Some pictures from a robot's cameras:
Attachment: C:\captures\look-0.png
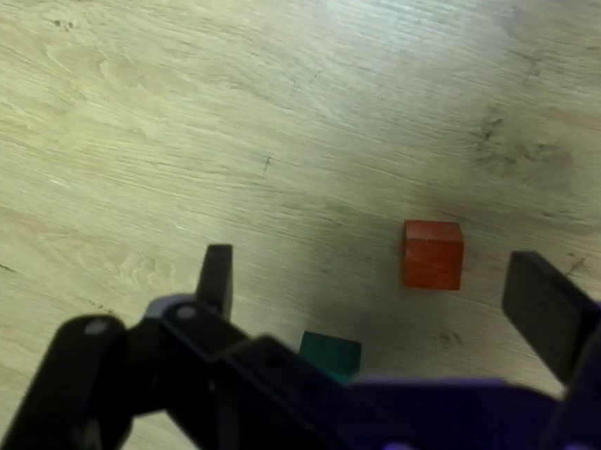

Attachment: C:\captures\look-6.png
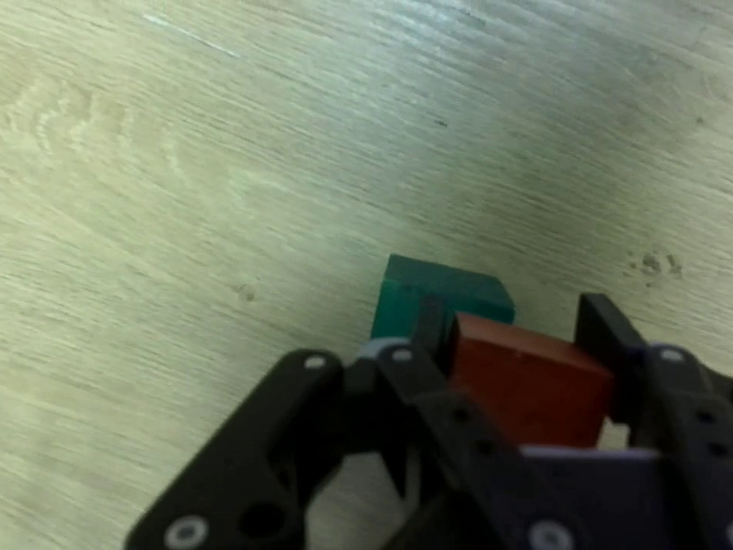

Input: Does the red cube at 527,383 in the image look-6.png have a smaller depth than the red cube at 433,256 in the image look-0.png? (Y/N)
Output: Y
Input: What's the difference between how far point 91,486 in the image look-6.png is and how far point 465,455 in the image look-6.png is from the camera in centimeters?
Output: approximately 19.9 centimeters
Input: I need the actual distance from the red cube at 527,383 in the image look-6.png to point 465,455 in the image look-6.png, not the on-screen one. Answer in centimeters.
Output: approximately 5.7 centimeters
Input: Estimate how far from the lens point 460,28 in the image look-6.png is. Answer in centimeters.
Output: approximately 22.9 centimeters
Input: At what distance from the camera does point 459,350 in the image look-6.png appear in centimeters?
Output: approximately 13.8 centimeters
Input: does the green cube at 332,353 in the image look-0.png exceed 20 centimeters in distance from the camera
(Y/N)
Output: Y
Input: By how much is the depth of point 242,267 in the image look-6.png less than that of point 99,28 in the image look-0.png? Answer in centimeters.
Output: 13.0 centimeters
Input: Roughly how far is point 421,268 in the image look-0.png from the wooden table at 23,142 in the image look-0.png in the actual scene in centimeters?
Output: approximately 34.7 centimeters
